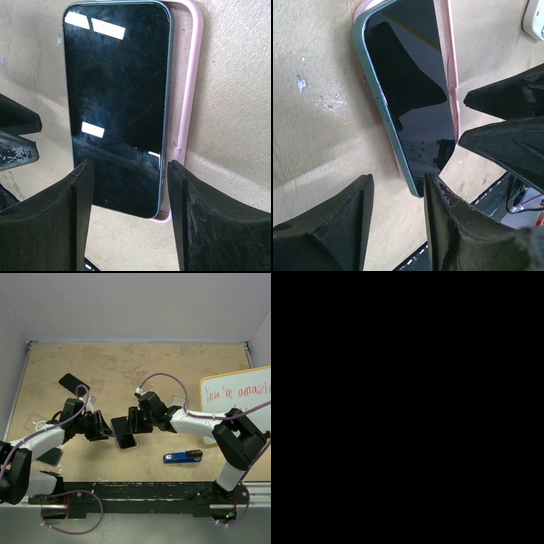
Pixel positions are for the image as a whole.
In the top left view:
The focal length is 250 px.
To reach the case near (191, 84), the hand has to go right.
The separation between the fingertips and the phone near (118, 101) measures 0.042 m.
